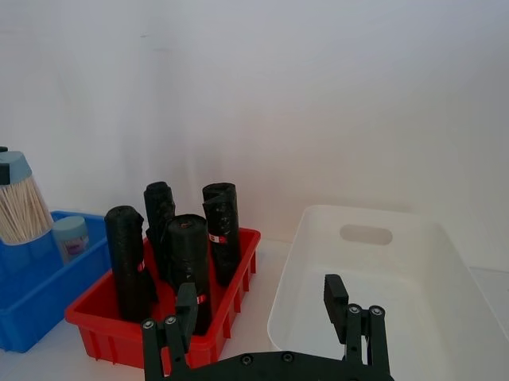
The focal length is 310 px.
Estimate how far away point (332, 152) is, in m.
0.526
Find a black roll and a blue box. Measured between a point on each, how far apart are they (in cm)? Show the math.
Black roll: at (135, 285), depth ≈ 39.0 cm
Blue box: at (40, 286), depth ≈ 38.8 cm
Difference across the image ≈ 12.0 cm
Depth difference = 39.0 - 38.8 = 0.2 cm
Total distance = sqrt(difference across the image^2 + depth difference^2) = sqrt(12.0^2 + 0.2^2) = 12.0 cm
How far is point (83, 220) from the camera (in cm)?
52.2
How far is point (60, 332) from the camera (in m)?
0.406
